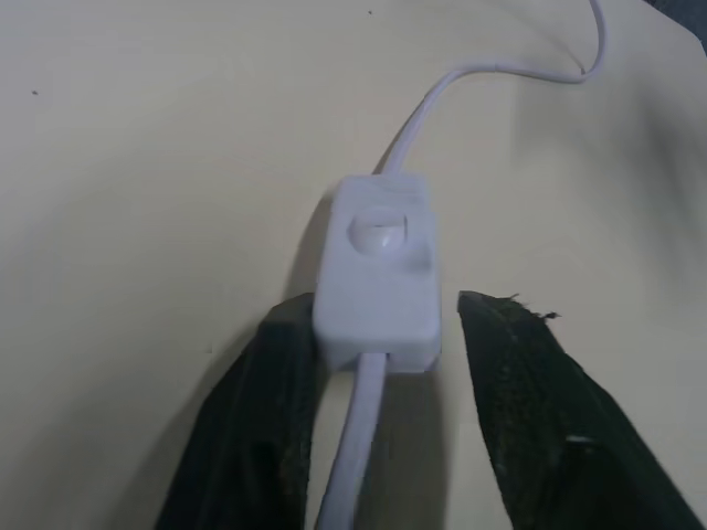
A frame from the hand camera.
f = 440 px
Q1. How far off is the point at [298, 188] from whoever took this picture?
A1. 12.9 cm

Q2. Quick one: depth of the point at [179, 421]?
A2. 8.6 cm

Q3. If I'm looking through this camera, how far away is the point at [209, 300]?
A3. 10.0 cm

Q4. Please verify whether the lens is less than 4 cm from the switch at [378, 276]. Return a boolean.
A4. false

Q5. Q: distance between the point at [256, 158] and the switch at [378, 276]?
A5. 6.2 cm

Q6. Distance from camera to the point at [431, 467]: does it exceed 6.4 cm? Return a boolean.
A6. true

